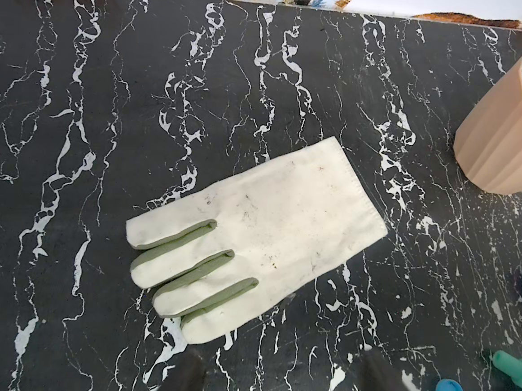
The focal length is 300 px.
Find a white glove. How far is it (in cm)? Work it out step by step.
Position in the image: (245, 240)
Endpoints: (165, 282), (360, 185)
Apparent size = √((360 - 165)² + (282 - 185)²) = 218 px
Actual size ≈ 23.2 cm
Depth = focal length · actual size / apparent size = 300 · 23.2 / 218 = 31.9 cm
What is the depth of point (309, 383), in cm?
28.5
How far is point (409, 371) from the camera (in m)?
0.30
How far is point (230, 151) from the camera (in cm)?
35.2
